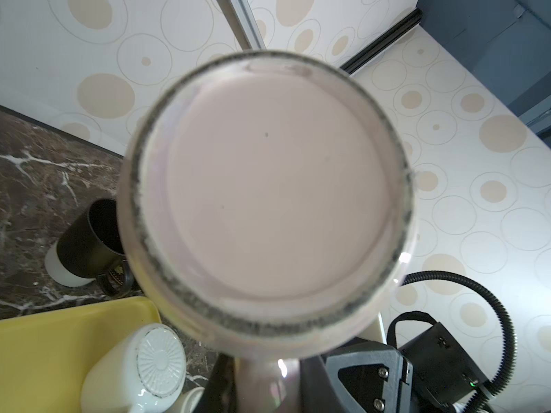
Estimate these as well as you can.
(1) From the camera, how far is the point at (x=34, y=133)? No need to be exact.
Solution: 39 centimeters
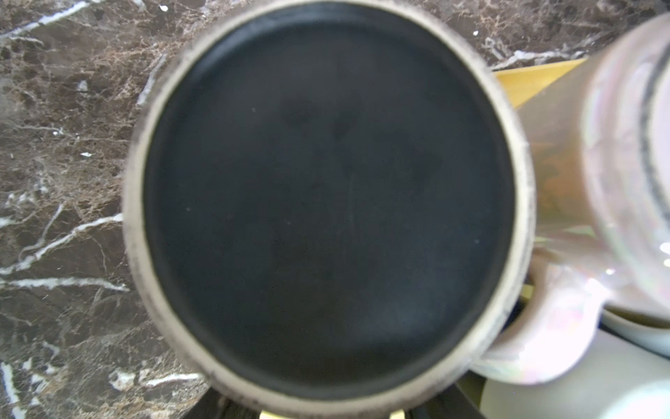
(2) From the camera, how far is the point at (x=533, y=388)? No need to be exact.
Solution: 8 centimeters
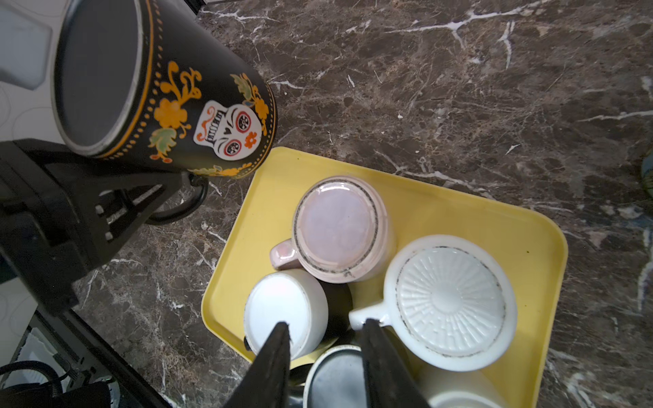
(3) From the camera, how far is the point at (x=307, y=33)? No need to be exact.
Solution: 43 centimeters
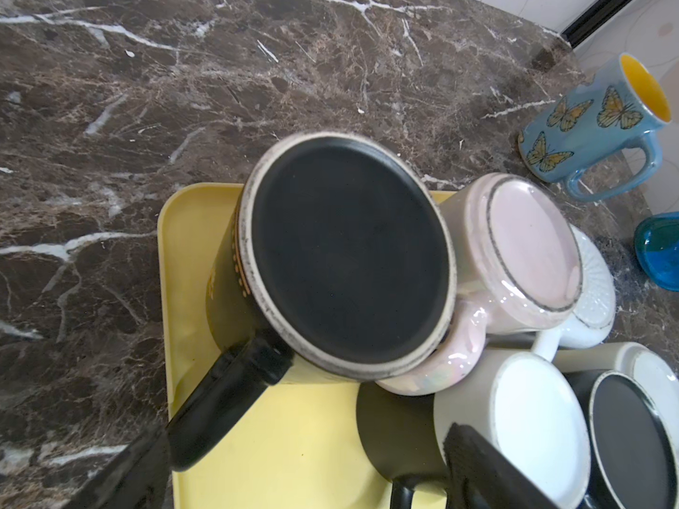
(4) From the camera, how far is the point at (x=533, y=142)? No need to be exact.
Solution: 43 centimeters
